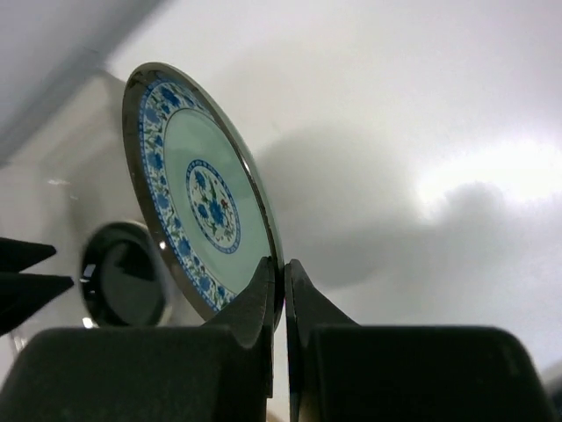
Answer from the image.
The difference in camera distance, the spot at (63,267) minus the spot at (272,175), is 7.1 in.
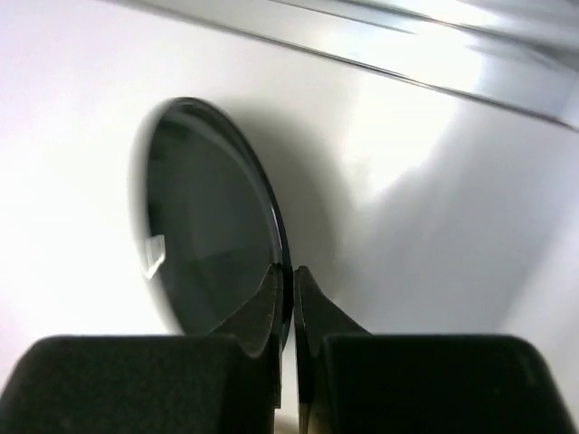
The difference in camera distance, the spot at (61,30) minus the spot at (521,278), is 2.9 in.
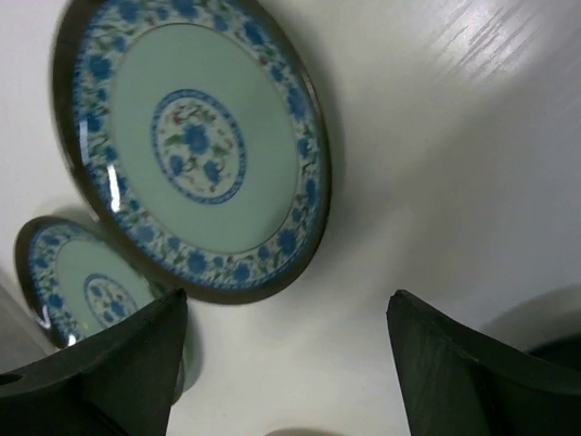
The difference in camera distance, the spot at (382,413) minus the spot at (295,149), is 1.4 in.
